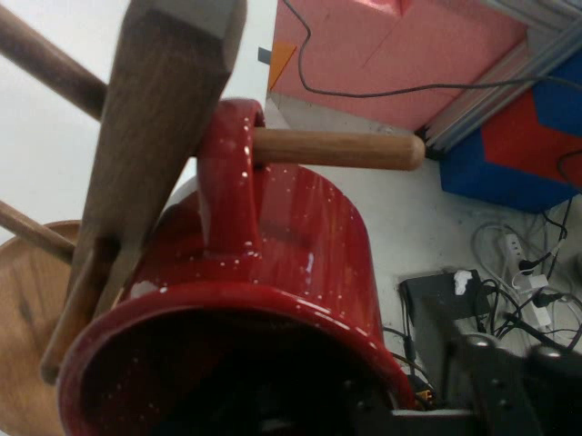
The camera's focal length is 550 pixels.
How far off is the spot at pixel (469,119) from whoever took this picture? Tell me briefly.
1223 millimeters.

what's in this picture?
A glossy red mug hangs by its handle on a wooden peg rack, with a white surface and wooden dish to the left and cables and colored boxes on the floor behind.

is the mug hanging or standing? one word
Hanging

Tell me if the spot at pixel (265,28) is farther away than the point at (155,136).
yes

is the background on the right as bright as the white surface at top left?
No, the right side is dimmer, while the white surface at top left is brightly lit.

